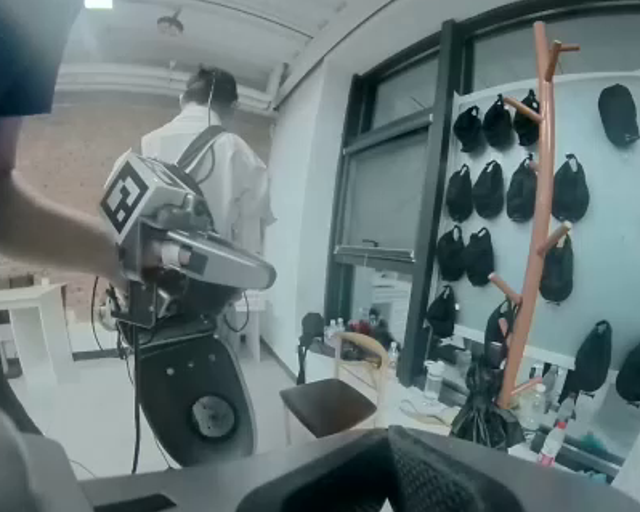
What's the depth of the stand at (542, 219) in this frame in millimetres? Format: JSON
Answer: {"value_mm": 343}
What's the depth of the spot at (279, 313) in this frame in millimetres? Format: JSON
Answer: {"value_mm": 2121}
What's the depth of the umbrella at (483, 413) in this frame in millimetres? Format: JSON
Answer: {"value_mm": 349}
What's the depth of the spot at (238, 259) in this frame in millimetres? Format: JSON
Answer: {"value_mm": 228}
What's the depth of the spot at (230, 270) in this frame in millimetres? Format: JSON
Answer: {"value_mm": 225}
What's the depth of the spot at (384, 256) in this frame in millimetres? Format: JSON
Answer: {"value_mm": 1442}
